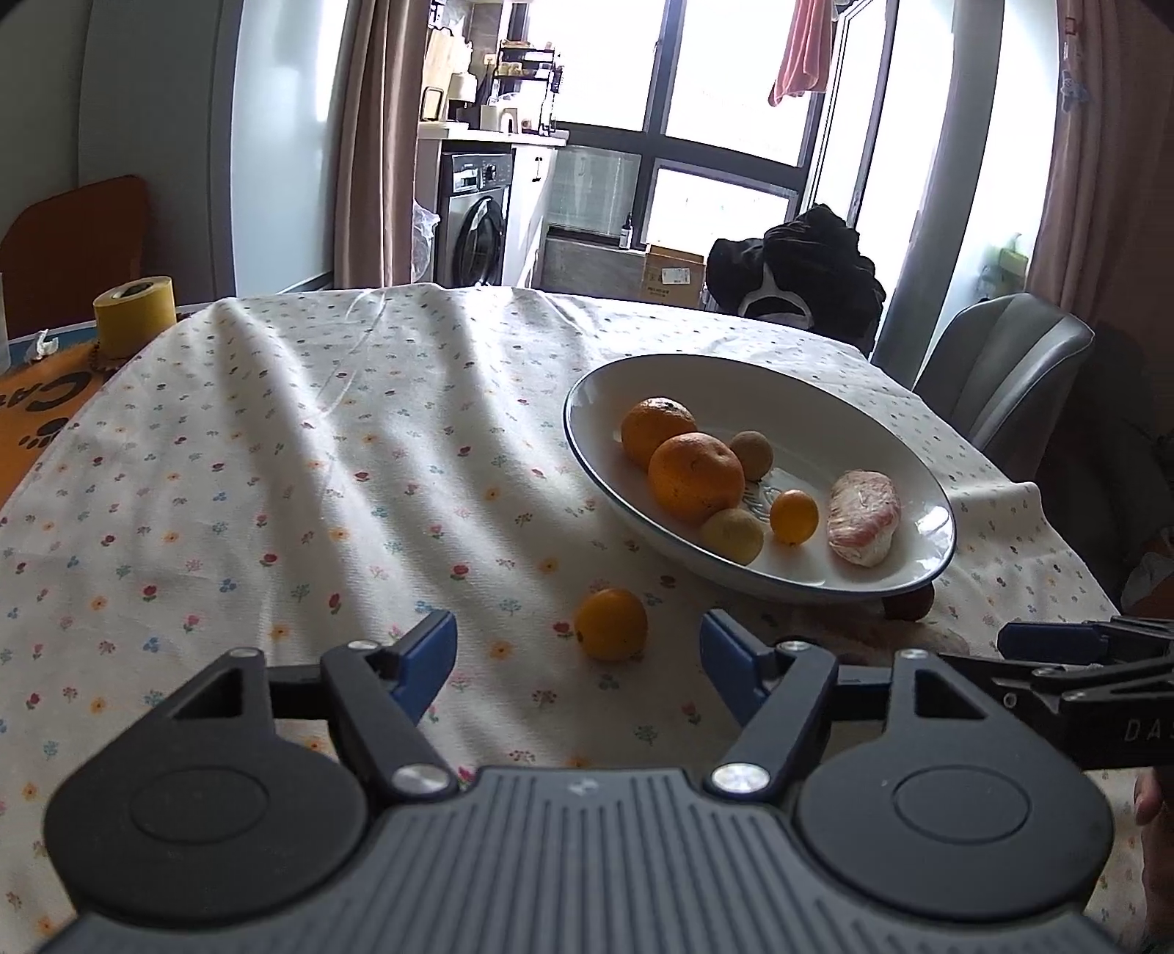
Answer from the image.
How far apart are the white bowl located at (817,435) and the small orange fruit located at (609,621) in real space, point to point? A rough figure will do. Answer in a sentence.
Answer: They're about 209 mm apart.
Find the true width of the small orange fruit located at (609,621). A rough figure will do. Answer in a sentence.
Answer: It measures about 25 mm.
Estimate the camera's range to the small orange fruit located at (609,621). A rough figure will do. Answer in a sentence.
Answer: The depth is 180 mm.
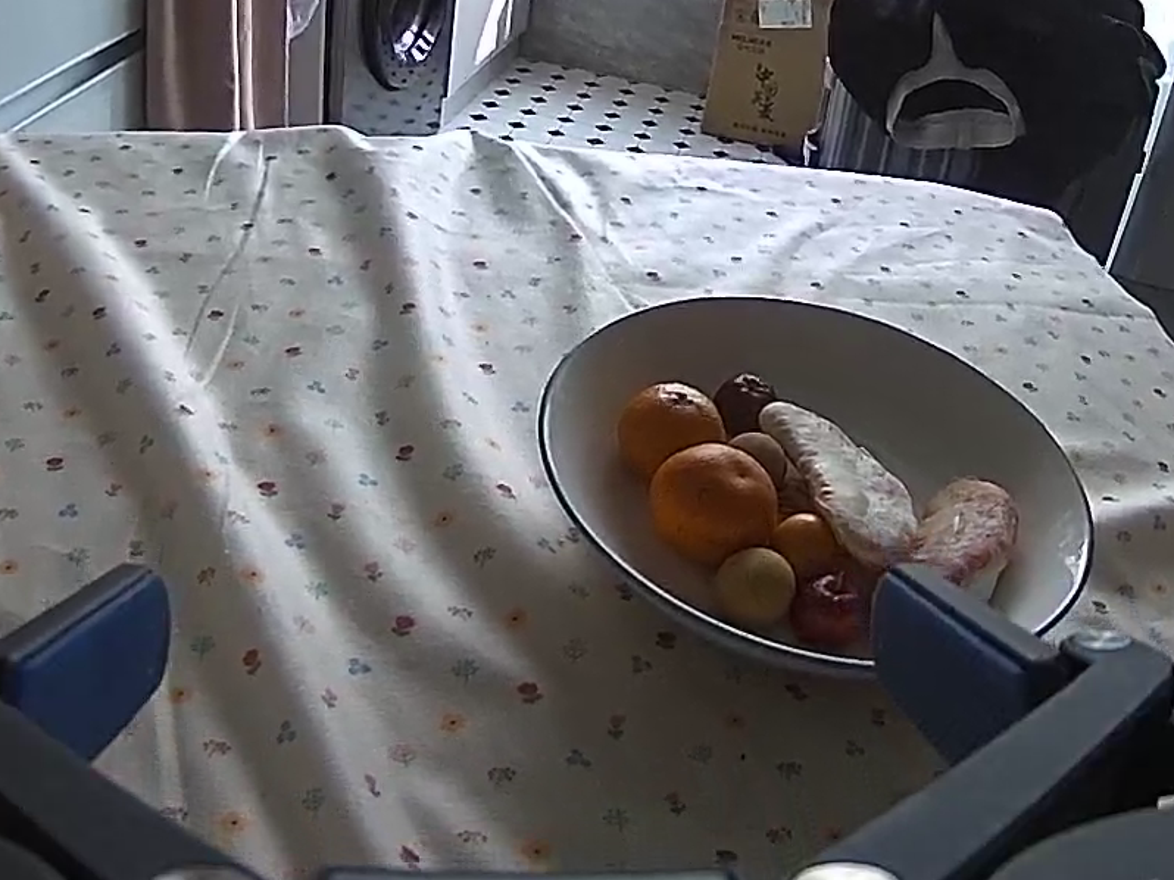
How far apart are the black garment located at (1015,25) and the white bowl located at (917,403) in real space, point to point? A rough figure will do. Answer in a sentence.
Answer: They're about 1002 mm apart.
Find the true width of the orange located at (712,498). A rough figure will do. Answer in a sentence.
Answer: It measures about 41 mm.
Estimate the camera's range to the black garment located at (1015,25). A rough figure will do. Answer in a sentence.
Answer: The depth is 1240 mm.
